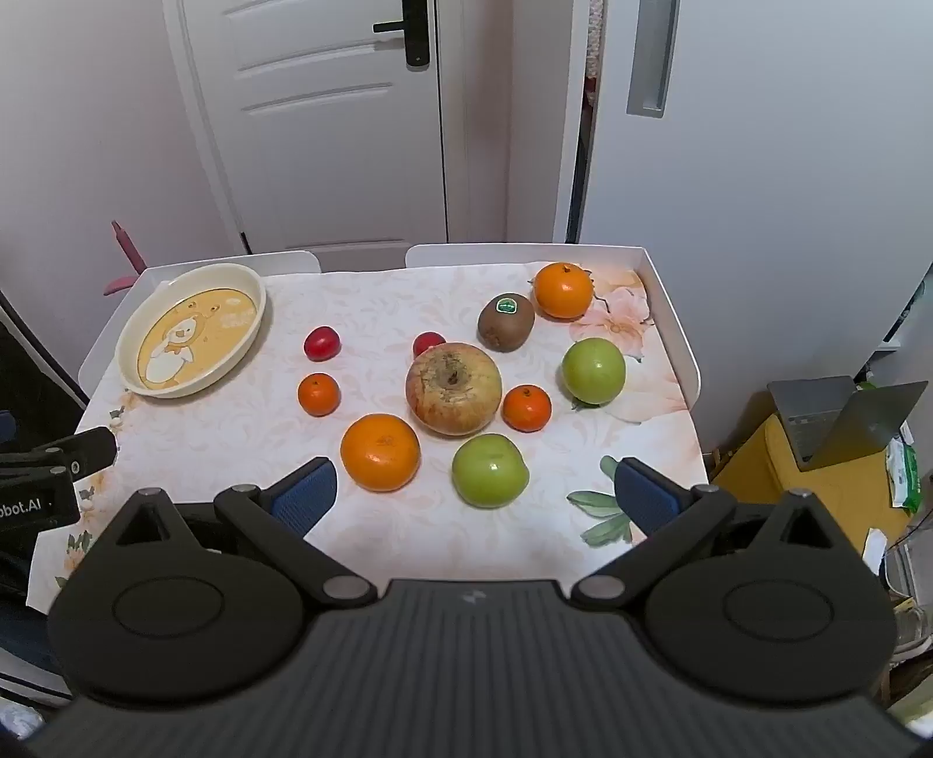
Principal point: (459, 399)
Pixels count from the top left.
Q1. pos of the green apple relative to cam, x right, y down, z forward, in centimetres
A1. [1.2, 7.5, 28.5]

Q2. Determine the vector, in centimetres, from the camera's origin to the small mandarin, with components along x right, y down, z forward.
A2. [4.2, 4.0, 33.8]

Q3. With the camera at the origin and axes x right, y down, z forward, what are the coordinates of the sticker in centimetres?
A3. [3.2, -4.8, 40.0]

